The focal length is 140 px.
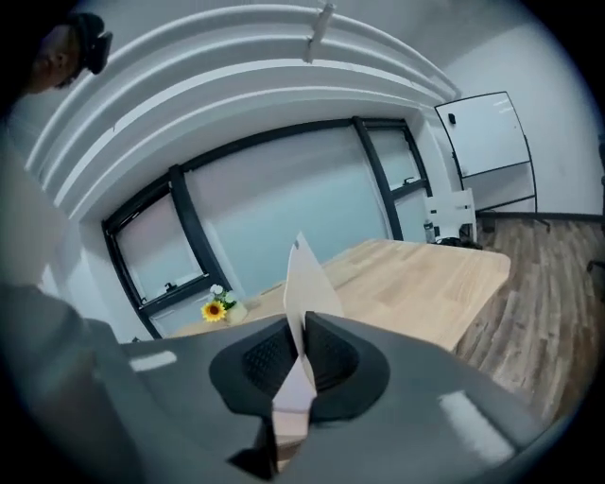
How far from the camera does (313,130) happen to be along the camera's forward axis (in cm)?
110.3

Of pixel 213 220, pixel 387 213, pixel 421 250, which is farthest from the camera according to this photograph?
pixel 387 213

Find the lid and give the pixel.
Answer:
(307, 275)

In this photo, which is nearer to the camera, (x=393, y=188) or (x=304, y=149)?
(x=304, y=149)

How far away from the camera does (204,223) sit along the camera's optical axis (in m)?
0.957

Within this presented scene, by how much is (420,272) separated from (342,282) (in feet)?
0.931

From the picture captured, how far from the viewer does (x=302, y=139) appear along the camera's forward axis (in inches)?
43.14

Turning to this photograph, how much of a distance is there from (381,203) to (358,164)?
0.467 meters

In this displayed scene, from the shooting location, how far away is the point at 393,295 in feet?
1.173

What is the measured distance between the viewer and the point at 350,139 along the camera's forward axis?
121.2 centimetres

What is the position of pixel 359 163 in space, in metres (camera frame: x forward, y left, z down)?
(1.258, -0.568, -0.784)

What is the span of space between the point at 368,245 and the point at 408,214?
1177 mm

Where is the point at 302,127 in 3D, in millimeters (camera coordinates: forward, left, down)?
(1046, -2, -1002)

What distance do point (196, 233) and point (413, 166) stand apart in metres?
2.455

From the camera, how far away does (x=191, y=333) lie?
0.557 m

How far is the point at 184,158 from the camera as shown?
2.523 ft

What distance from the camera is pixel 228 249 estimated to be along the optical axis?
1021mm
